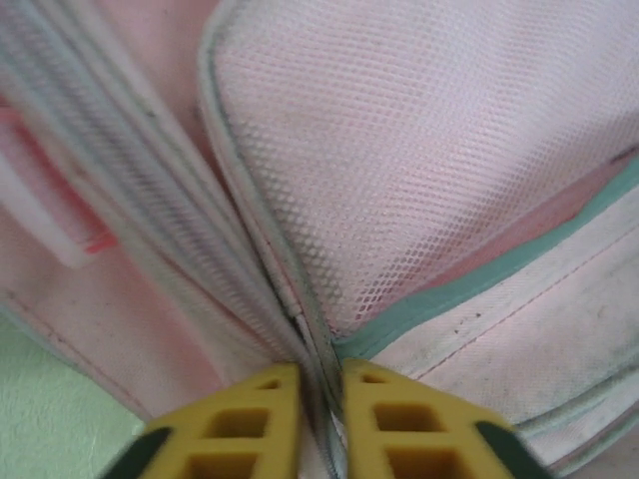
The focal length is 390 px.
In the actual world, point (x=589, y=127) is how far from the student bag near (x=419, y=150)?
A: 64 millimeters
B: 90 millimeters
Answer:
A
Which is further off, point (x=589, y=127) or point (x=263, y=60)?
A: point (x=589, y=127)
B: point (x=263, y=60)
Answer:
A
How far back from the lens is the student bag near (x=419, y=150)?
A: 53 millimeters
B: 169 millimeters
C: 94 millimeters
Answer:
C
Please tell me the depth of point (x=259, y=333) as seen from the camera.
A: 91 millimeters
B: 46 millimeters
Answer:
A
Nearer to camera: point (x=468, y=148), or point (x=58, y=144)?
A: point (x=468, y=148)
B: point (x=58, y=144)
Answer:
B
Looking at this photo, what's the depth of point (x=584, y=74)?
A: 64 millimeters
B: 20 millimeters
C: 36 millimeters
D: 113 millimeters
Answer:
D
I'd like the distance from the camera to point (x=235, y=190).
A: 117 millimeters
B: 165 millimeters
C: 233 millimeters
D: 83 millimeters
Answer:
D
